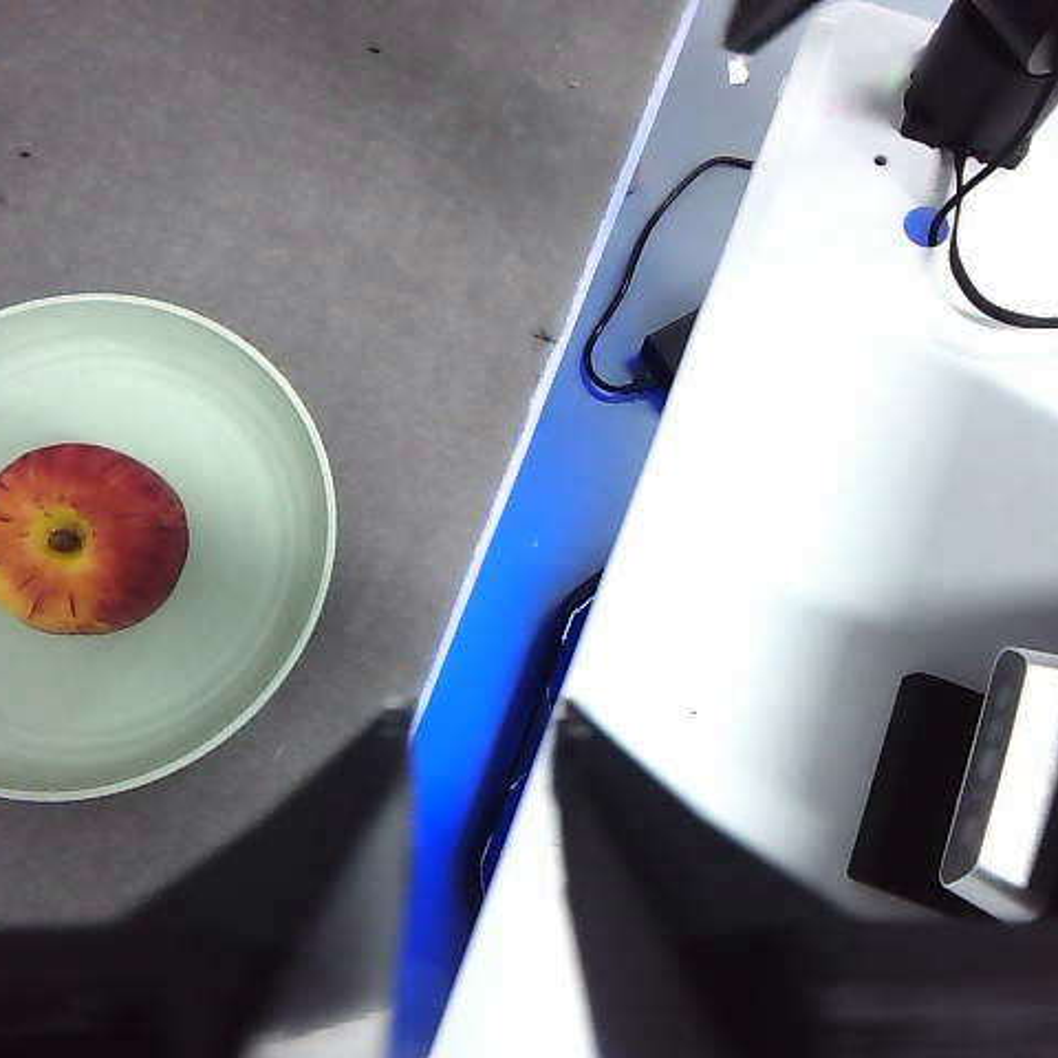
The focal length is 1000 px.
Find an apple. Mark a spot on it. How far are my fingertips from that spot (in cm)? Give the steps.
Where the fingertips would meet: pixel (482, 732), depth ~ 13.3 cm
Apple: pixel (78, 534), depth ~ 37.6 cm
Forward = object depth - fingertip depth = 37.6 - 13.3 = 24.3 cm
Right of the fingertips ~ -15.2 cm
Down from the fingertips ~ -2.5 cm
Distance = sqrt(forward**2 + right**2 + down**2) = sqrt(24.3**2 + (-15.2)**2 + (-2.5)**2) = 28.8 cm
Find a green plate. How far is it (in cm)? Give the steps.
Location: (14, 710)
Opposite edges: (72, 296), (72, 799)
Apparent size = 799 - 296 = 503 px
Real size ~ 19.8 cm
Depth = focal length * real size / apparent size = 1000 * 19.8 / 503 = 39.4 cm
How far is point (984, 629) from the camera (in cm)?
40.7
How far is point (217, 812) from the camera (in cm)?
38.8
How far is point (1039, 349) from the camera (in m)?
0.44
